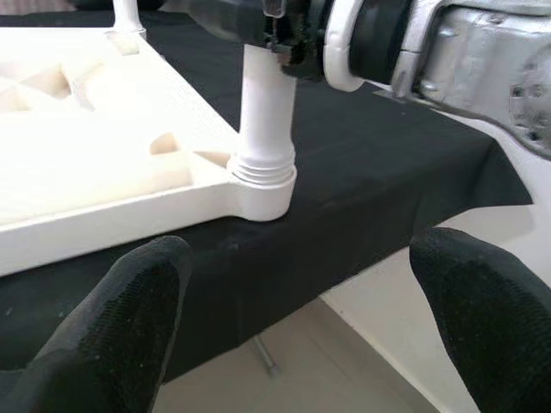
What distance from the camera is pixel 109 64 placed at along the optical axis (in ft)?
1.447

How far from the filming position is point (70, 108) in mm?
337

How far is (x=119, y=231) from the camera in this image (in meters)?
0.251

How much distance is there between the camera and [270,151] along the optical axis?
271mm

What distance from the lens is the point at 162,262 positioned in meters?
0.082

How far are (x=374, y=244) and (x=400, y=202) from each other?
2.31 inches

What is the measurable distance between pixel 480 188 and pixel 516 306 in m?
0.566

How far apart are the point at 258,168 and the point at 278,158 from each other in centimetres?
1.7

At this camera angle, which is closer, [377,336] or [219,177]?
[219,177]

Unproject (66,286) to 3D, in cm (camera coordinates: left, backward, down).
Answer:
(14.1, -22.7, 5.3)

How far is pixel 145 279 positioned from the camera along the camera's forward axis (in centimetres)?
7.5

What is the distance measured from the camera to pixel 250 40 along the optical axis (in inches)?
8.24

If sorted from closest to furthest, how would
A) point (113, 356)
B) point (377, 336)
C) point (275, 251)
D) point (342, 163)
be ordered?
point (113, 356), point (275, 251), point (342, 163), point (377, 336)

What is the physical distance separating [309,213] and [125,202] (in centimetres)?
16.0

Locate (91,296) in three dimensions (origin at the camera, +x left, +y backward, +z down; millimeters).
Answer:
(38, -69, 18)

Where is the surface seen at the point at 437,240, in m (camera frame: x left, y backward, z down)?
(-0.040, -0.091, 0.009)

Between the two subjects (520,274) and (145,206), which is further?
(145,206)

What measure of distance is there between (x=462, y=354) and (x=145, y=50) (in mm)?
522

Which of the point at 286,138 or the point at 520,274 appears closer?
the point at 520,274

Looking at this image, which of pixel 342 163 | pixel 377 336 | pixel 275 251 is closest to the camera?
pixel 275 251

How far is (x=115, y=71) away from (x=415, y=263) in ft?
1.446

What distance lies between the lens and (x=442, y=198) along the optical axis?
0.489 meters

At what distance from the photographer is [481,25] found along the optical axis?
167 mm
